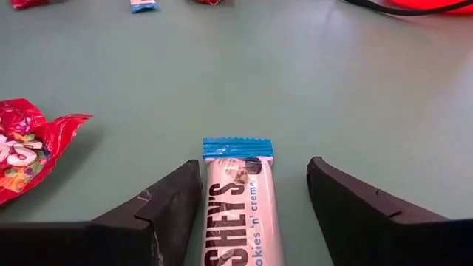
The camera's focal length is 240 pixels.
<question>After an up-down flip of the picture, where would the red packet at x=26, y=148 sit relative to the blue-and-white bar: right or left?</question>
<answer>Left.</answer>
<question>If y coordinates were measured upward from the bottom edge of the photo, which of the red packet at x=26, y=148 or the blue-and-white bar would have the larger y?</question>
<answer>The red packet.</answer>
<question>If someone said the camera shows the red packet at x=26, y=148 on the gripper's right, would you agree or disagree?</question>
<answer>Disagree.</answer>
